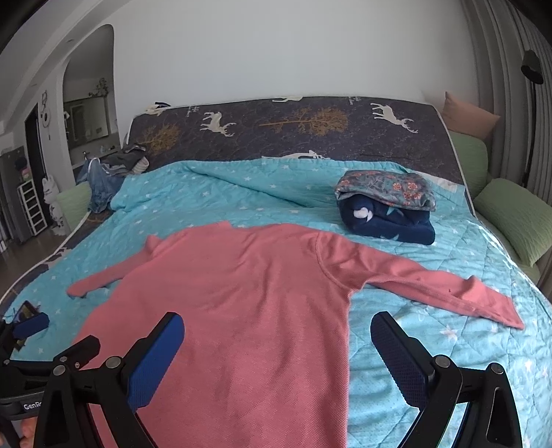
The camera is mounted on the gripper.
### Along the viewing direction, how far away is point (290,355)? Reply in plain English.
Roughly 199 millimeters.

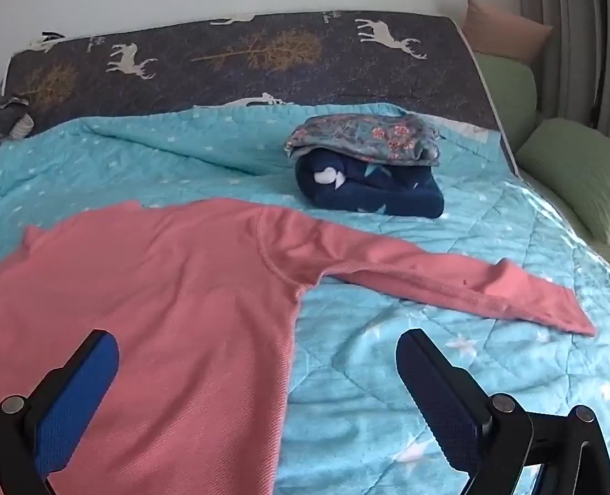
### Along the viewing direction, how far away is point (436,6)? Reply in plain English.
Roughly 1084 millimeters.

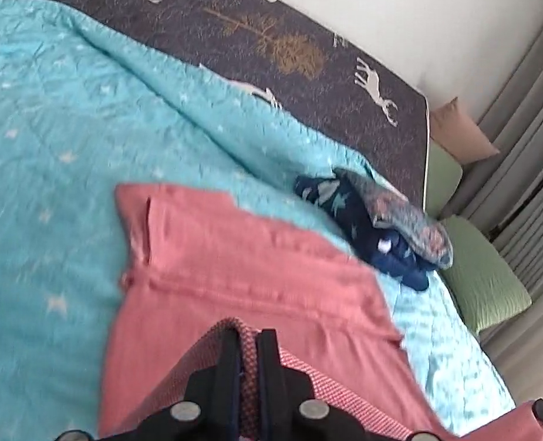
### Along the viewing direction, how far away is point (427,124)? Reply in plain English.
Roughly 1455 millimeters.

